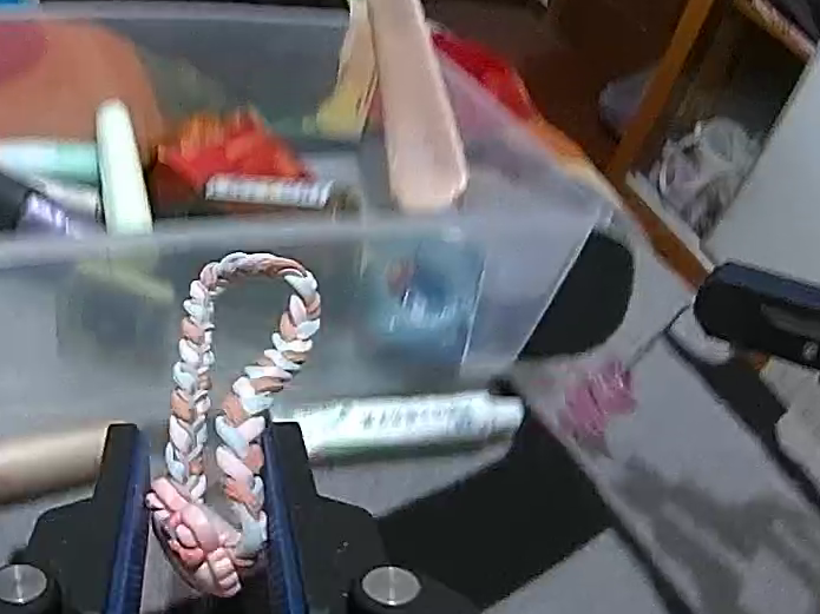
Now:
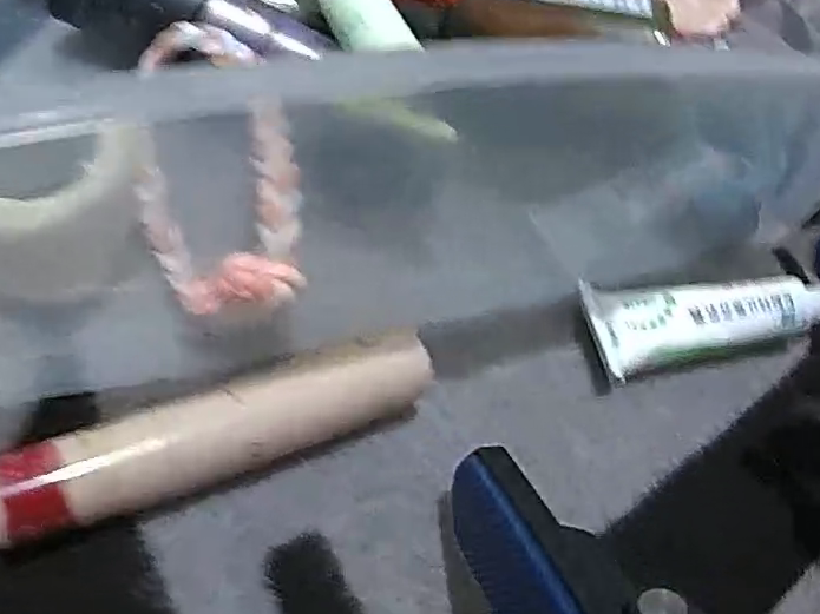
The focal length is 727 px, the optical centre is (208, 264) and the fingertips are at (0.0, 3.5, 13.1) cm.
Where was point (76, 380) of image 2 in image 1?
out of view
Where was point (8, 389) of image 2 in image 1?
out of view
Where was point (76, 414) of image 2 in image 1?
out of view
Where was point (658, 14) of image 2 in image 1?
[332, 201]
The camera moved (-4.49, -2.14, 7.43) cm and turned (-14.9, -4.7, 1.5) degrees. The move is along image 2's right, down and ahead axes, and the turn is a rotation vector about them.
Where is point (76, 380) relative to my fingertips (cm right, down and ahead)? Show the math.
Same point in image 1: out of view, so can't triangulate
Estimated depth: about 12.7 cm
Right of the camera = (x - centre x) * depth / focal length = (76 - 208) * 12.7 / 727 = -2.3 cm
Down from the camera = (y - centre y) * depth / focal length = (380 - 264) * 12.7 / 727 = 2.0 cm
Offset = (right, down, depth) - fingertips = (-2.3, 2.0, 12.7) - (0.0, 3.5, 13.1) = (-2.3, -1.5, -0.4) cm
If I closed now, would that point be between the fingertips? maybe
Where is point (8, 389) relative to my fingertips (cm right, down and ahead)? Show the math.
Same point in image 1: out of view, so can't triangulate
Estimated depth: about 12.2 cm
Right of the camera: about -3.5 cm
Down from the camera: about 2.2 cm
Offset = (right, down, depth) - fingertips = (-3.5, 2.2, 12.2) - (0.0, 3.5, 13.1) = (-3.5, -1.3, -0.9) cm
If I closed now, would that point be between the fingertips? maybe
